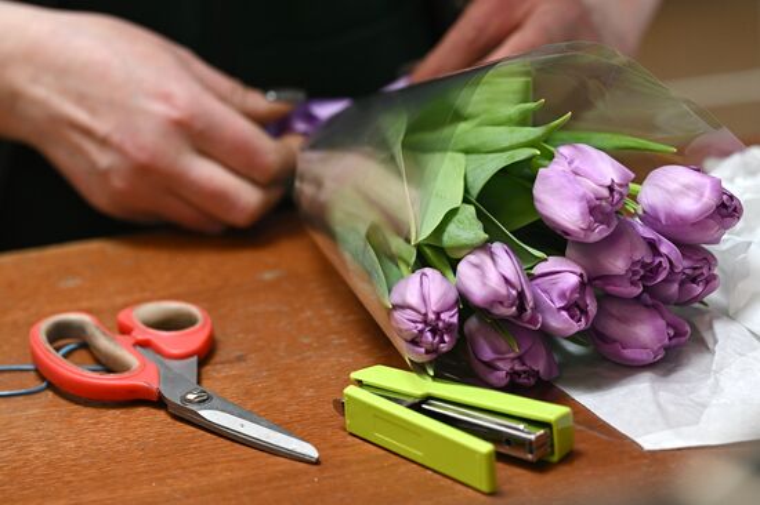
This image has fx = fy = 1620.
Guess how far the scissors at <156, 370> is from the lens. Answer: Roughly 37.9 inches.
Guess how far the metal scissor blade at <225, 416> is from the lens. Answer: Roughly 35.7 inches.
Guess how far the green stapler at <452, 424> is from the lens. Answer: Roughly 33.9 inches.
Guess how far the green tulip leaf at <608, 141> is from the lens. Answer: Roughly 38.1 inches.
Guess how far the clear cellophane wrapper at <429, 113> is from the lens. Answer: Roughly 40.2 inches.
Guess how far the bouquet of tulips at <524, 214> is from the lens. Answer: Roughly 36.6 inches.
